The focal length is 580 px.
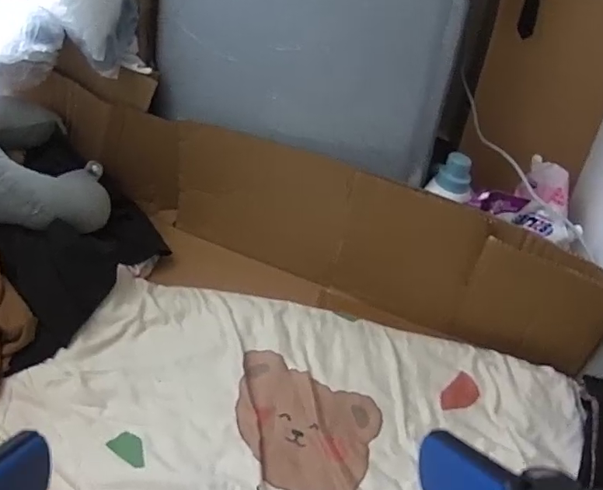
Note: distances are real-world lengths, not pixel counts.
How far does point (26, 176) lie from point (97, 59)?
21.3cm

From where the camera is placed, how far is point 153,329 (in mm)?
775

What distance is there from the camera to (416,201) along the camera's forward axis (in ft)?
2.665

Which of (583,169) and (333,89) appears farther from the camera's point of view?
(583,169)

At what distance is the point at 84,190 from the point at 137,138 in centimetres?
13.3

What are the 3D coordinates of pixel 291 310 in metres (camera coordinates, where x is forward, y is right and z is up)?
(0.850, -0.015, -0.098)

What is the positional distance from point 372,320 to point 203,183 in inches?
13.89

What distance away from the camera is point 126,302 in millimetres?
787

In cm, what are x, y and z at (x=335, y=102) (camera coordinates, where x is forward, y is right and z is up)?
(82.8, 5.2, 21.1)

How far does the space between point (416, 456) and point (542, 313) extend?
0.286 metres

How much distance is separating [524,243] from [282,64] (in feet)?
1.432

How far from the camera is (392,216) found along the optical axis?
0.839 metres

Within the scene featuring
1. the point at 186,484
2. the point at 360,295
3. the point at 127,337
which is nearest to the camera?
the point at 186,484

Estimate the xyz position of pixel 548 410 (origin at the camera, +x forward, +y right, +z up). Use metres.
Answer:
(0.780, 0.378, -0.239)

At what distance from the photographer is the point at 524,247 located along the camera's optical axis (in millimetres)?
794

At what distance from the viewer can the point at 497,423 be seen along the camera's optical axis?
0.760m

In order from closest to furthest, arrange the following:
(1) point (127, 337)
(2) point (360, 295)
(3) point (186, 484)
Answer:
(3) point (186, 484)
(1) point (127, 337)
(2) point (360, 295)

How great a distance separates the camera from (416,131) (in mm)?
837

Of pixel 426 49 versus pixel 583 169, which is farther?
pixel 583 169

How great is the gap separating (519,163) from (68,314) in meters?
0.841

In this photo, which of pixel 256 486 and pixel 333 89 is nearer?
pixel 256 486

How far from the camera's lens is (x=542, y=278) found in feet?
2.485

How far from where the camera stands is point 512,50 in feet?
3.057
